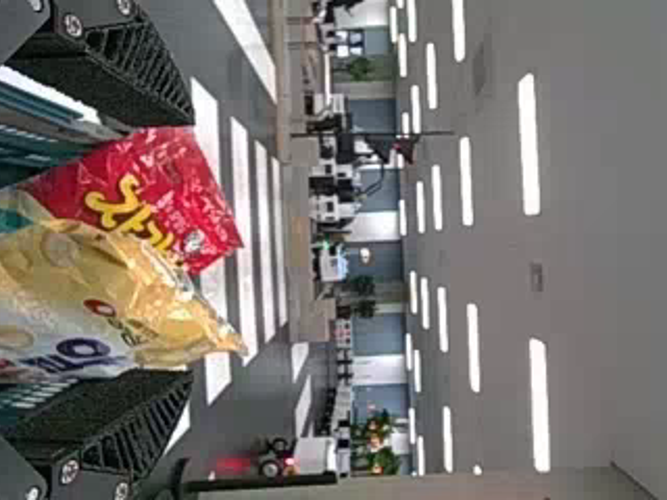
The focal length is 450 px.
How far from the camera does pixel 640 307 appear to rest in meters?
2.510

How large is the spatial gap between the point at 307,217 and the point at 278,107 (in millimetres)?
2026

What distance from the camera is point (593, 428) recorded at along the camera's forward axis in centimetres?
311.6

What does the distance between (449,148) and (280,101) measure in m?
2.972

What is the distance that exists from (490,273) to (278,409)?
3.097m

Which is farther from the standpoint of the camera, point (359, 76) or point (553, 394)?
point (359, 76)

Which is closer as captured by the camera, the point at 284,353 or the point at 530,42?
the point at 530,42

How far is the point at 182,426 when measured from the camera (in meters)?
2.702

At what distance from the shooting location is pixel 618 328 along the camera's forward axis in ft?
9.047

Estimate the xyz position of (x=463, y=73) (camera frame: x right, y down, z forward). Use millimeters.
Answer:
(1865, -2523, 6333)

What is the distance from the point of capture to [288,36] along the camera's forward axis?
672.7 centimetres

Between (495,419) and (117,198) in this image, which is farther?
(495,419)

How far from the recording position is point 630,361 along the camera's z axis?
103.86 inches

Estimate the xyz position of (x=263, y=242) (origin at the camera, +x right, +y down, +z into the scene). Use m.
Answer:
(-0.784, -0.084, 5.194)

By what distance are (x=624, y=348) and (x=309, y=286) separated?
5.366 metres

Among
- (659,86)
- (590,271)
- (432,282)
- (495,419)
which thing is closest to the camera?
(659,86)

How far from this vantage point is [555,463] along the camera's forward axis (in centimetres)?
377.2

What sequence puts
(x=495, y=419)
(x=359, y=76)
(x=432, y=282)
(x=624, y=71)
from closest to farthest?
(x=624, y=71)
(x=495, y=419)
(x=432, y=282)
(x=359, y=76)

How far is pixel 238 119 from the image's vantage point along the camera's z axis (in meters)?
4.328

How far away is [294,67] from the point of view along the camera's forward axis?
286.90 inches

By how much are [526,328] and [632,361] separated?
1752 mm

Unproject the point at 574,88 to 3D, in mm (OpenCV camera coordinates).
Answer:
(1769, -1190, 3200)

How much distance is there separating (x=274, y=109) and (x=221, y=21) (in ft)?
7.513
